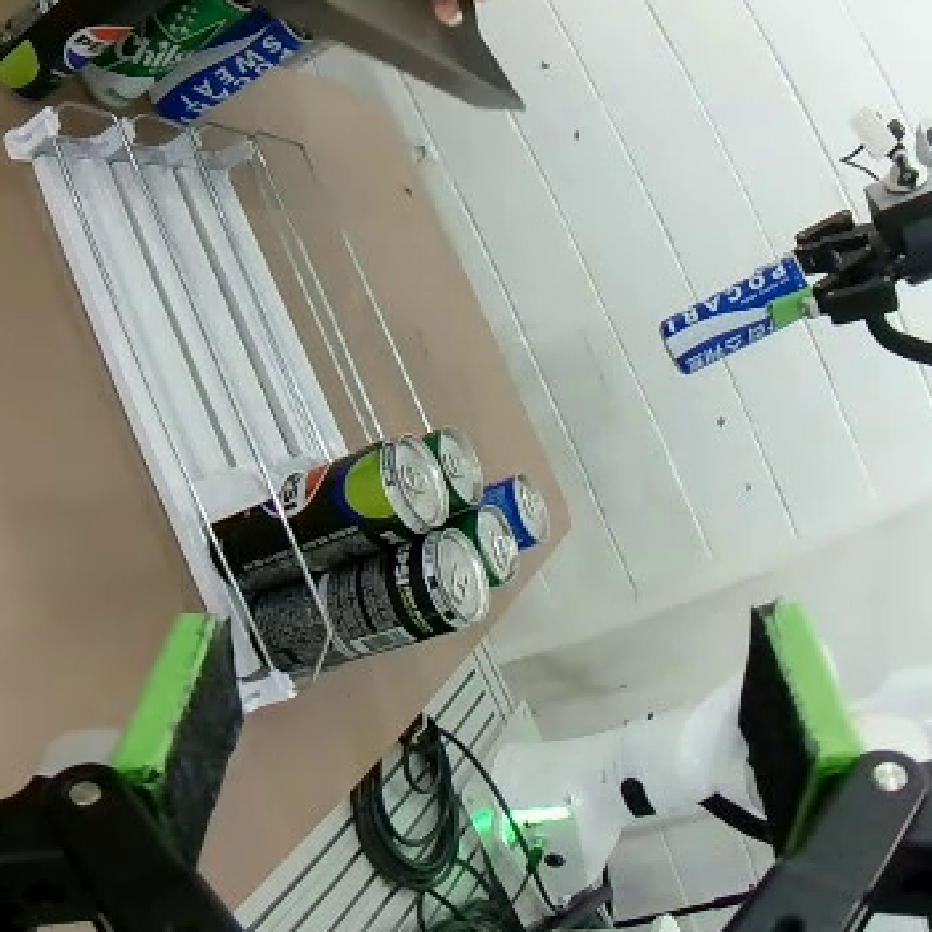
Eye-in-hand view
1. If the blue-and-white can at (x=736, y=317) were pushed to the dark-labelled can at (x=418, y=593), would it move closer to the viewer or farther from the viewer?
Closer.
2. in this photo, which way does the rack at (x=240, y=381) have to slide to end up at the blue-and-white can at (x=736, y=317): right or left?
Right.
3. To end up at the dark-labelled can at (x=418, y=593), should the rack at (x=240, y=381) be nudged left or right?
Right.
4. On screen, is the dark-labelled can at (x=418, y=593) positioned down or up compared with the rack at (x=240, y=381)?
Down.
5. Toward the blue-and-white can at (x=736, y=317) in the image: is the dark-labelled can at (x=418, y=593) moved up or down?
Up.
